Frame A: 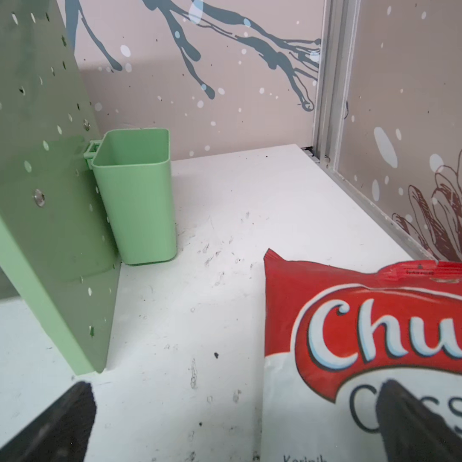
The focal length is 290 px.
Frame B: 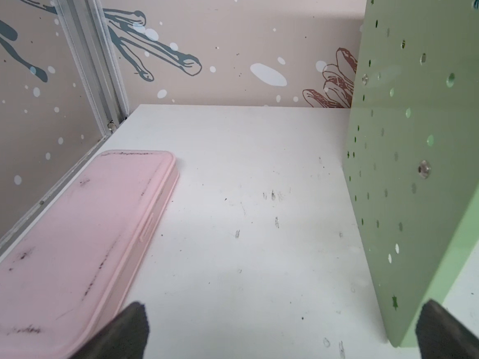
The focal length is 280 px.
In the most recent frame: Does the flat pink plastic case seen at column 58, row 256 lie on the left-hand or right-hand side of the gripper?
Left

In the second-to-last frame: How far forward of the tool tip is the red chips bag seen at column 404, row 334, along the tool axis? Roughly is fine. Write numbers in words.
Two inches

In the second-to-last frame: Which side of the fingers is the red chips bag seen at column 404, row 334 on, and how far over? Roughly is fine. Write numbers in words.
Right three inches

